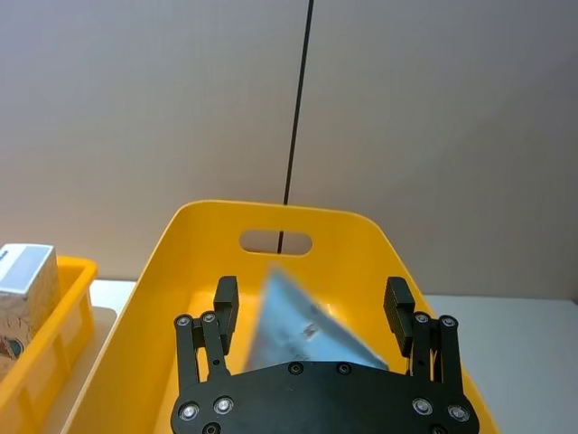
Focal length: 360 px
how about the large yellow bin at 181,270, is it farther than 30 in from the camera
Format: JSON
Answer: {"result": false}
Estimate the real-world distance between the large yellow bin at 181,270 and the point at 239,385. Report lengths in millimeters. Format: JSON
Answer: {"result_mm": 255}
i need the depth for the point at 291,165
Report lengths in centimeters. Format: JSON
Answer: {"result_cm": 37.2}
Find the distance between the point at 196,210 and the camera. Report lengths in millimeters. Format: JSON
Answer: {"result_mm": 358}
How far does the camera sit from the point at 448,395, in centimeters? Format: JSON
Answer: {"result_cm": 11.3}
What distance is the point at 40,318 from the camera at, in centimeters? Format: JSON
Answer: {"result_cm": 26.5}
